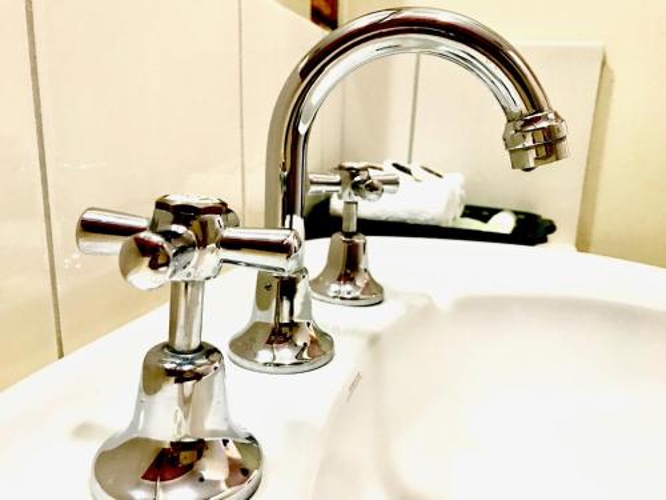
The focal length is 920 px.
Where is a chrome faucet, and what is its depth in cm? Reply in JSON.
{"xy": [292, 131], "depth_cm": 47.6}
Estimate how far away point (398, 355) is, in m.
0.552
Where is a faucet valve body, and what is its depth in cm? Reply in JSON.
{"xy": [349, 240], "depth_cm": 55.3}
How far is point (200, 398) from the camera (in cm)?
39.2
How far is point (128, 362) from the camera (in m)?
0.471
